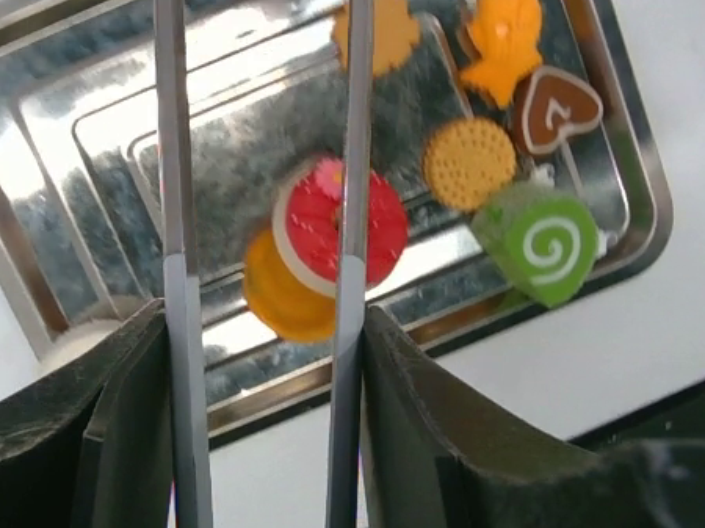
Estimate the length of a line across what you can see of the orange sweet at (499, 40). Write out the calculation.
Physical span ≈ 3.3 cm
Edge pixels: (470, 37), (536, 45)
Apparent span = sqrt((536 - 470)^2 + (45 - 37)^2) = 66 px
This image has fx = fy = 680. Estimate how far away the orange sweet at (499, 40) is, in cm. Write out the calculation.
Distance from the camera = focal length * physical span / apparent span = 680 * 3.3 / 66 = 34.0 cm
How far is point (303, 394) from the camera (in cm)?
37.9
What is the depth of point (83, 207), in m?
0.359
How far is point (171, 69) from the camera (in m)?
0.145
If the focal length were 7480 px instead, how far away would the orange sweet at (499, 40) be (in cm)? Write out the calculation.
Distance from the camera = focal length * physical span / apparent span = 7480 * 3.3 / 66 = 374.0 cm
